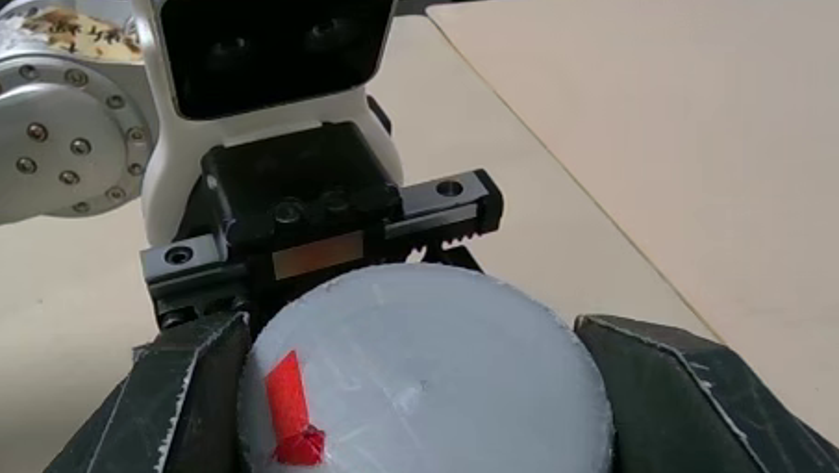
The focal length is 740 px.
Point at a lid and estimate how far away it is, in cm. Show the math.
Position in the image: (417, 453)
Edge pixels: (243, 464), (610, 464)
Apparent span = 610 - 243 = 367 px
True span: about 4.2 cm
Distance from the camera = focal length * true span / apparent span = 740 * 4.2 / 367 = 8.5 cm
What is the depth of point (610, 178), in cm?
42.2
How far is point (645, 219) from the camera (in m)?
0.39
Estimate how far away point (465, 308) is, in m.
0.10
